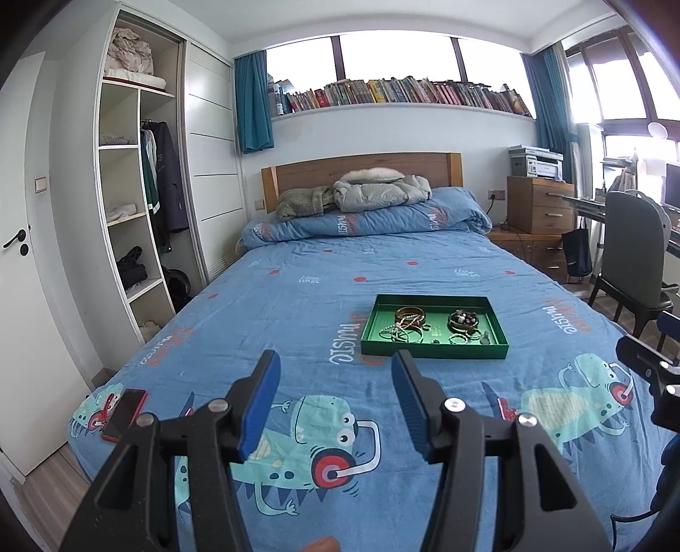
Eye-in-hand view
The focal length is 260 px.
What's the depth of the shallow green tray near 497,351 in this frame in metres? Digits only.
0.423
Checking: how far is the open wardrobe near 136,204 from my camera right now in metres? Digits only.
1.033
depth of the surface at 278,231
I need it in metres. Digits only.
1.531
In terms of distance to the camera, which is greater: the surface at 134,393 or the surface at 507,308?
surface at 507,308
I'm checking: the surface at 380,283 further than 2 m from the camera?
no
Would you say the surface at 134,291 lies more than 2 m from where the camera is?
no
Checking: how far is the surface at 341,331 from my camera right now in metres? Digits only.
0.599
Camera-to-surface at 412,447 range in metres? Digits only.
0.307
